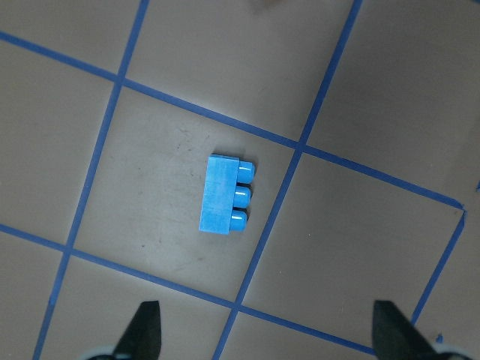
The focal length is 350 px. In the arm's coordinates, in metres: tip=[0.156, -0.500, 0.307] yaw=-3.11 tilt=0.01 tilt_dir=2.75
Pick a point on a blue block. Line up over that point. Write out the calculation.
Blue block: at (223, 195)
Going straight down, the gripper lands at: (251, 198)
Offset right in the picture: about -0.035 m
Offset up in the picture: about 0.010 m
Picture right, in the arm's axes = (cos(yaw), sin(yaw)) = (cos(-3.11), sin(-3.11)) = (-1.000, -0.032)
Picture up, in the arm's axes = (-sin(yaw), cos(yaw)) = (0.032, -1.000)
Move = offset right * picture right + offset up * picture up = -0.035 * (-1.000, -0.032) + 0.010 * (0.032, -1.000) = (0.035, -0.009) m
New position = tip + move = (0.156, -0.500) + (0.035, -0.009) = (0.191, -0.509) m
Length of the move = sqrt(0.035^2 + (-0.009)^2) = 0.036 m
Lined up already (within 0.02 m)? 0.036 >= 0.02, so no
